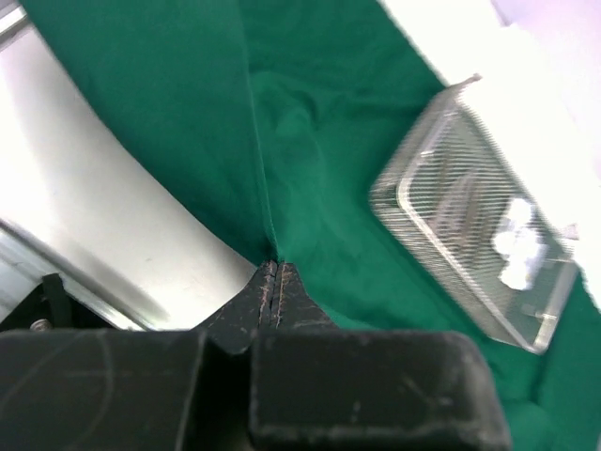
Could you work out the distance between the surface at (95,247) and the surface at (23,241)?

5.7 cm.

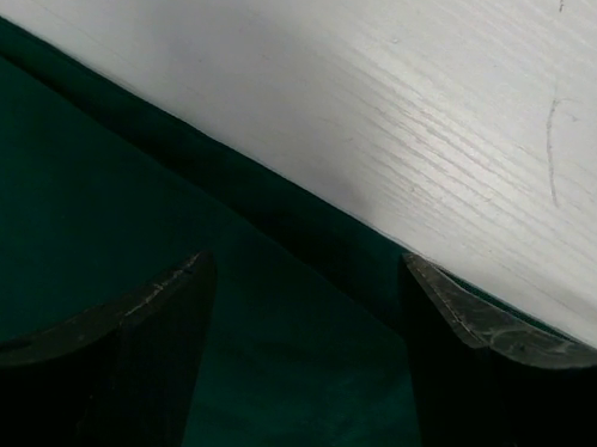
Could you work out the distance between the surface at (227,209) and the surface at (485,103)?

9.9 cm.

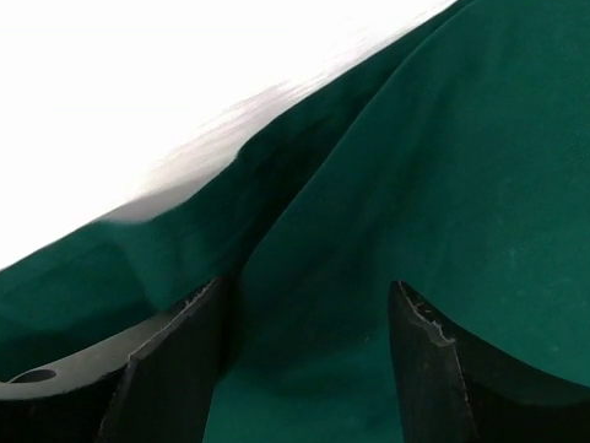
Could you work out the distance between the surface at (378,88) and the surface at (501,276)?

7.6 cm.

